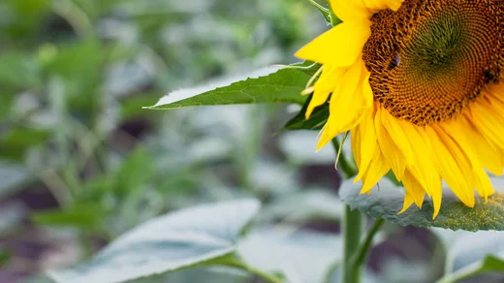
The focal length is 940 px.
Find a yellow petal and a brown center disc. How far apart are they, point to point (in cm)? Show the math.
Yellow petal: at (346, 104), depth ~ 59.8 cm
Brown center disc: at (439, 48), depth ~ 66.7 cm
Offset in the image plane ~ 7.9 cm
Depth offset = 66.7 - 59.8 = 6.9 cm
Straight-line distance = sqrt(offset in the image plane**2 + depth offset**2) = sqrt(7.9**2 + 6.9**2) = 10.5 cm
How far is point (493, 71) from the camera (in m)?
0.686
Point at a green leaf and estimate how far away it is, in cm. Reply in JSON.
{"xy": [456, 213], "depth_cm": 62.6}
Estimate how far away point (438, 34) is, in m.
0.667
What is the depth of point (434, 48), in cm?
66.7
